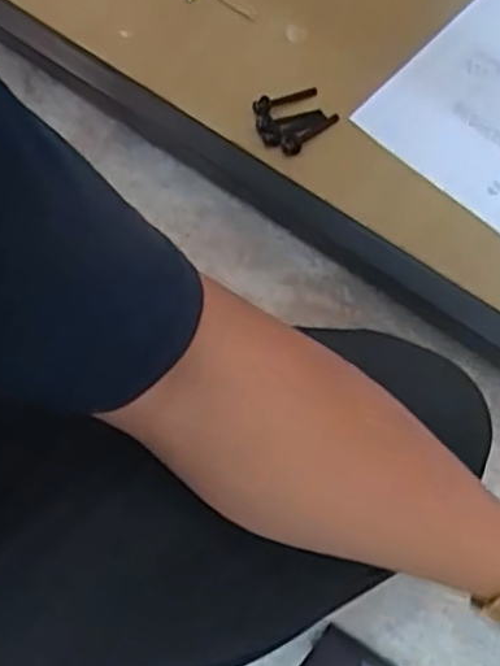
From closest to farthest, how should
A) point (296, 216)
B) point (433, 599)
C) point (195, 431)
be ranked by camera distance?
point (195, 431) → point (433, 599) → point (296, 216)

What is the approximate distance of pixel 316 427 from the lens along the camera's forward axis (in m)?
0.364

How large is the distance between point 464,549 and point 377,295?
0.276 m

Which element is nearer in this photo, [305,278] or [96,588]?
[96,588]

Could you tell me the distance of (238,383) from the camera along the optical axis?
363 millimetres

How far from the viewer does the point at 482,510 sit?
0.383 meters

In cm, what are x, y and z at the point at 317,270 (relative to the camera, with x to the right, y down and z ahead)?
(5.5, -5.0, 62.8)

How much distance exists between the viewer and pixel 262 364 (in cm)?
36.2

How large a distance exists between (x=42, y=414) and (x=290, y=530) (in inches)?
6.39

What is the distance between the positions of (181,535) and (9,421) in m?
0.119

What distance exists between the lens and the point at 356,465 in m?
0.366

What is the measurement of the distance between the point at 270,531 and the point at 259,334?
0.104m

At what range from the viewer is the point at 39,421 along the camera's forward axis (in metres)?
0.457

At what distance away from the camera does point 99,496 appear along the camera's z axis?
463 millimetres

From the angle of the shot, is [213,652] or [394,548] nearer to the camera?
[394,548]

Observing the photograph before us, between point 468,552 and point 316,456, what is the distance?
0.090 meters

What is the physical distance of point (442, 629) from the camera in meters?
0.529

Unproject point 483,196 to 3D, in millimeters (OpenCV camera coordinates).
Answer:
(179, -104, 588)

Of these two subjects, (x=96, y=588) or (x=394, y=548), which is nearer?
(x=394, y=548)

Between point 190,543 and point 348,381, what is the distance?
0.499 feet

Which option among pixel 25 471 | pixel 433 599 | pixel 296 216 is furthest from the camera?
pixel 296 216

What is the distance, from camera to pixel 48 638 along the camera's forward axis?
1.551 feet

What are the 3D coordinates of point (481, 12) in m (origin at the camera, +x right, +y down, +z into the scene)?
(0.196, -0.271, 0.651)
